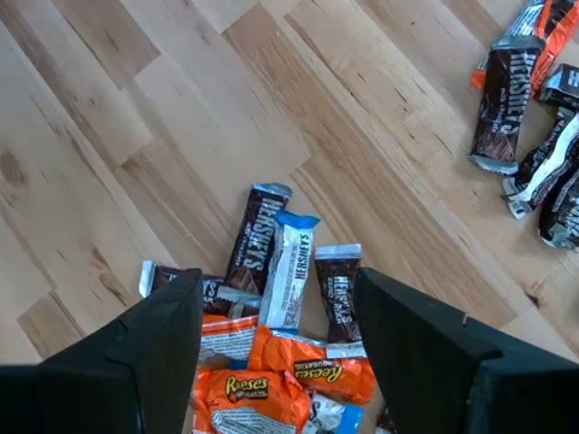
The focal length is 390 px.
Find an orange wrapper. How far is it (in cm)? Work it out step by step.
Pixel: (340, 377)
Edge pixels: (306, 387), (321, 343)
Apparent size = sqrt((321 - 306)^2 + (387 - 343)^2) = 46 px
Real size ≈ 3.0 cm
Distance from the camera = focal length * real size / apparent size = 390 * 3.0 / 46 = 25.4 cm
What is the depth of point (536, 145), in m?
0.262
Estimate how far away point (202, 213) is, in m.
0.293
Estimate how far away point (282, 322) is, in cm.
26.4
